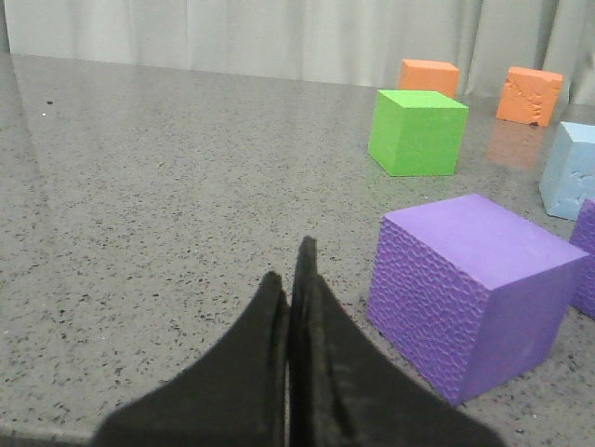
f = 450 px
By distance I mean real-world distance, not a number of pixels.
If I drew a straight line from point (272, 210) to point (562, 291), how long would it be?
approximately 7.4 inches
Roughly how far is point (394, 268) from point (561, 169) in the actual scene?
approximately 8.5 inches
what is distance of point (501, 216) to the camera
approximately 8.2 inches
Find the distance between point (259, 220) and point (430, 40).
approximately 20.3 inches
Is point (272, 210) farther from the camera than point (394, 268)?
yes
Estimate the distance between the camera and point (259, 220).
approximately 12.2 inches
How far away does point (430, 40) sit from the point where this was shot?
approximately 27.4 inches
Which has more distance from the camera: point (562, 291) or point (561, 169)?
point (561, 169)
